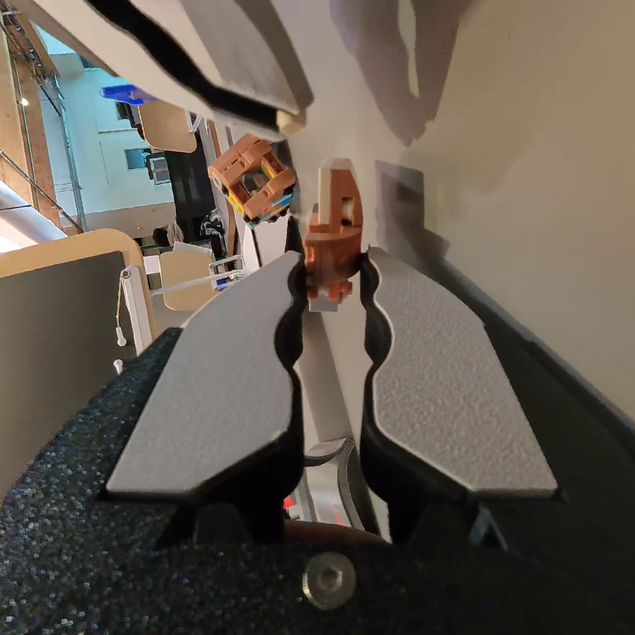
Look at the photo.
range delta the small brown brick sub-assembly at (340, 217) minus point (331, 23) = -1.4 inches
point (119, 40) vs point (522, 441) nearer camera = point (522, 441)
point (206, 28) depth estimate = 3.5 inches
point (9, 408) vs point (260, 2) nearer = point (260, 2)
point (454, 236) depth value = 4.4 inches
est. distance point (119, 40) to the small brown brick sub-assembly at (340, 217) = 2.9 inches
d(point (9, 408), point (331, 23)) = 25.1 inches
